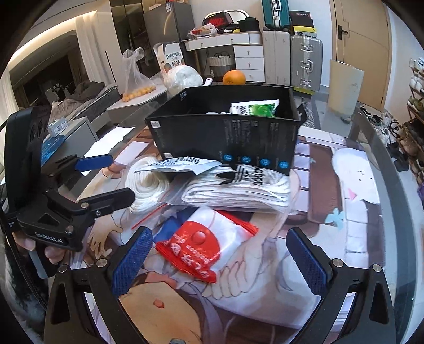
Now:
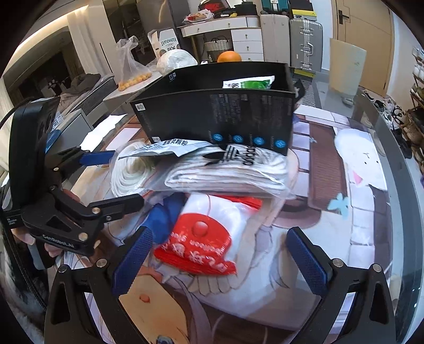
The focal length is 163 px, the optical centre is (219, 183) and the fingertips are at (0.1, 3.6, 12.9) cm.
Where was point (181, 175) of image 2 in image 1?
[197, 191]
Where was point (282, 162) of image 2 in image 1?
[285, 182]
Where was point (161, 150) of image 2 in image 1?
[178, 168]
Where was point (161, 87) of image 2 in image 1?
[173, 105]
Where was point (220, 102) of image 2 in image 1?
[233, 126]
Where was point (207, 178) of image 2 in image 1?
[221, 195]
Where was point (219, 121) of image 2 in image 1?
[230, 143]
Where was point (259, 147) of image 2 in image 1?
[265, 168]
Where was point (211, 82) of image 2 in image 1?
[220, 104]
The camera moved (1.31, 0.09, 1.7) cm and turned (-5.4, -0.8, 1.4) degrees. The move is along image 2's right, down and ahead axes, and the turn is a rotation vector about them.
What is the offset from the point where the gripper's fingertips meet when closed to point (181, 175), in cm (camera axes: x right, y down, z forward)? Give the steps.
Match in image 1: (197, 191)
Lens distortion: too large to triangulate
Depth by eye ~ 12.7 cm
Right of the camera ~ -3.1 cm
Down from the camera ~ -0.7 cm
Offset = (right, down, depth) - fingertips = (-3.1, -0.7, 12.7) - (0.1, 3.6, 12.9) = (-3.2, -4.3, -0.2) cm
Between the fingers? no
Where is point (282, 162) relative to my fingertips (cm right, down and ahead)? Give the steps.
Match in image 1: (285, 182)
Lens distortion: small
Corrected for the turn = (285, 182) rotated by (5.4, 0.8, -1.4) degrees = (288, 165)
Shift in x = 288 - 282 = 6 px, too small to triangulate
Depth by eye ~ 12.0 cm
Right of the camera ~ 4.8 cm
Down from the camera ~ -1.6 cm
Offset = (right, down, depth) - fingertips = (4.8, -1.6, 12.0) - (0.1, 3.6, 12.9) = (4.7, -5.2, -0.9) cm
Between the fingers? no
